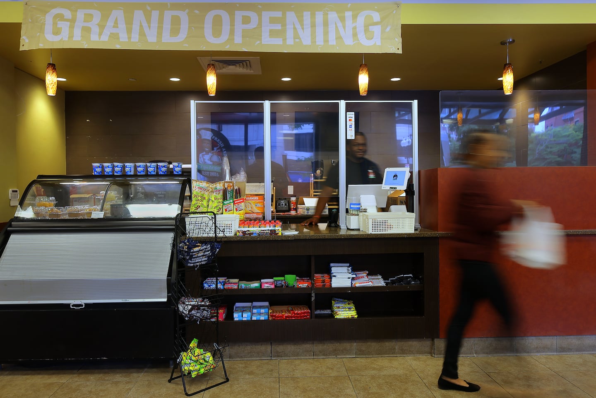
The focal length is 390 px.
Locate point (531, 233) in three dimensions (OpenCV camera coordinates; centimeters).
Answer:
(147, 22, 247)

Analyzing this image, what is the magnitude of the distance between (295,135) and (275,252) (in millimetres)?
3266

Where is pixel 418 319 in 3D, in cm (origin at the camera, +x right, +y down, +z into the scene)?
(101, 101, 329)

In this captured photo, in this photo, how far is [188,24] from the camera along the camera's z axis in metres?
3.17

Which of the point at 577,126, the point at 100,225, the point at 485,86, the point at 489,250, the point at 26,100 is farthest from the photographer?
the point at 485,86

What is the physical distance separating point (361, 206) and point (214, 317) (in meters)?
1.69

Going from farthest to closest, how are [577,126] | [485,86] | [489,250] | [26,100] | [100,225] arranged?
1. [485,86]
2. [26,100]
3. [577,126]
4. [100,225]
5. [489,250]

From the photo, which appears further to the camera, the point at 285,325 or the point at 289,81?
the point at 289,81

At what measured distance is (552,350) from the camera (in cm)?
331

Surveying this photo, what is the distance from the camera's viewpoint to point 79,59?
5211 mm

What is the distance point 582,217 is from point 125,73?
5.94 m

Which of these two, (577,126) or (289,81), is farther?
(289,81)

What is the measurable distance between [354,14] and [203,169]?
2538 millimetres

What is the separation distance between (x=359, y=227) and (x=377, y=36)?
66.3 inches

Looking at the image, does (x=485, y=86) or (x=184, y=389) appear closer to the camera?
(x=184, y=389)

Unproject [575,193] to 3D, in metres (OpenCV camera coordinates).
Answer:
(2.36, -0.05, 3.35)

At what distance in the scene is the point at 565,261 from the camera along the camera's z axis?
3314 millimetres

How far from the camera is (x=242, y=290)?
3.28 metres

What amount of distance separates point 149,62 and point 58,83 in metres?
2.11

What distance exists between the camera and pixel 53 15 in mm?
3121

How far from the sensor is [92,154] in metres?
6.93

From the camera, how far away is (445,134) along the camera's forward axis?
144 inches

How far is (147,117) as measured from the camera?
696 centimetres
